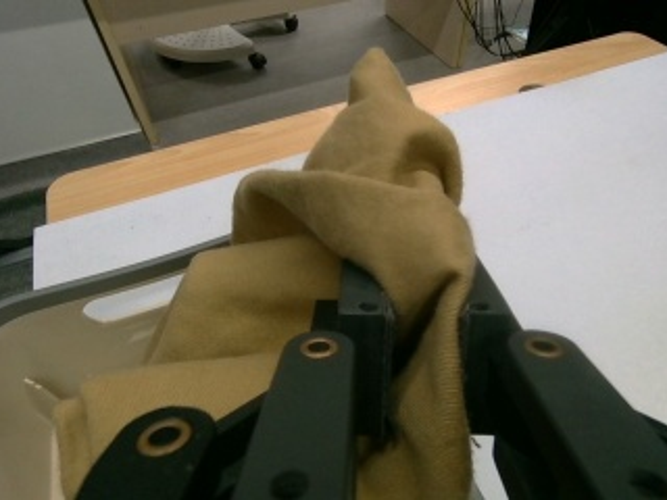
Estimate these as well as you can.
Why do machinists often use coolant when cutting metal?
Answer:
It carries away heat and reduces friction, which helps the cutting tool last longer.
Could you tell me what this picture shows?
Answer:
A black two-fingered gripper is pinching a mustard-tan cloth at a pale-topped table with wooden edging, with a beige container at the left.
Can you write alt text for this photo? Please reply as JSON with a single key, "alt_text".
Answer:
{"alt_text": "Close-up of a black robotic gripper holding a bunched tan cloth beside a beige container on a table."}
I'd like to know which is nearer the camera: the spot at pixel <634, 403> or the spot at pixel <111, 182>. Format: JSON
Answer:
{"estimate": "spot at pixel <634, 403>"}
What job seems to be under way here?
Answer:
The gripper seems to be moving a piece of fabric into or out of a container.
